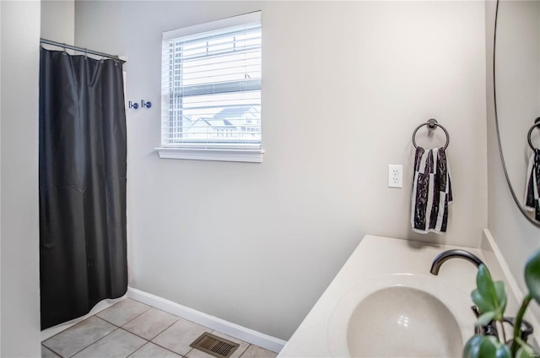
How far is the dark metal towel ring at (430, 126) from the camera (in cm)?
152.4
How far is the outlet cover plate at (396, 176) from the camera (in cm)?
164.9
